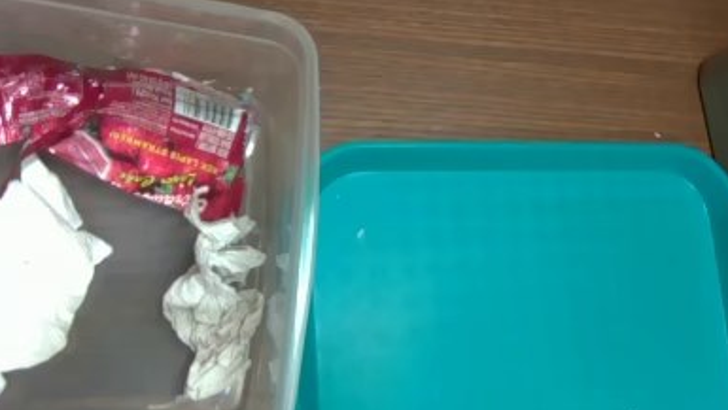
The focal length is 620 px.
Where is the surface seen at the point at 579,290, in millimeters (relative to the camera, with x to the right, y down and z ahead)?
(134, 53, 374)

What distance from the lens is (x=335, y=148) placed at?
0.348 m

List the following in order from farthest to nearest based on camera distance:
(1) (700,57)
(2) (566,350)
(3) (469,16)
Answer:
(1) (700,57), (3) (469,16), (2) (566,350)

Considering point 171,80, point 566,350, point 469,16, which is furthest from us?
point 469,16

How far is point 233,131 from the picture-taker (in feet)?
1.038

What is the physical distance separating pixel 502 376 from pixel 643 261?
0.124 metres

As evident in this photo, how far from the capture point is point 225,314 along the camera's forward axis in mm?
301

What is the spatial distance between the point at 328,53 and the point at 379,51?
0.032m

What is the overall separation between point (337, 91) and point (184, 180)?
4.31 inches

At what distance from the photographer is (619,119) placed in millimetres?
414

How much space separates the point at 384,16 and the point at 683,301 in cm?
26.5

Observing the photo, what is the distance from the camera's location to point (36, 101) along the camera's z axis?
292mm

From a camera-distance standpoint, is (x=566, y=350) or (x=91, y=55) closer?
(x=91, y=55)

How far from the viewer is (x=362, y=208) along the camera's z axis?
35.8cm

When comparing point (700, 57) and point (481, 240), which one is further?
point (700, 57)

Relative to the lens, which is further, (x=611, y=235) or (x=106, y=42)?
(x=611, y=235)

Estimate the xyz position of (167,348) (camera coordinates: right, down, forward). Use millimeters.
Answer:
(-101, 74, 315)

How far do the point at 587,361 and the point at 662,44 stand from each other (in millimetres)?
236

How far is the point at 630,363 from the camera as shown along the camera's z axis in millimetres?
369

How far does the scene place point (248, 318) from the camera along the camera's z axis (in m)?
0.297

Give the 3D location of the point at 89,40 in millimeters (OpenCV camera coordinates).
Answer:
(-118, -71, 274)

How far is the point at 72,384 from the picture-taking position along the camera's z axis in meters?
0.304

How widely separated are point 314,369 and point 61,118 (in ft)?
0.585
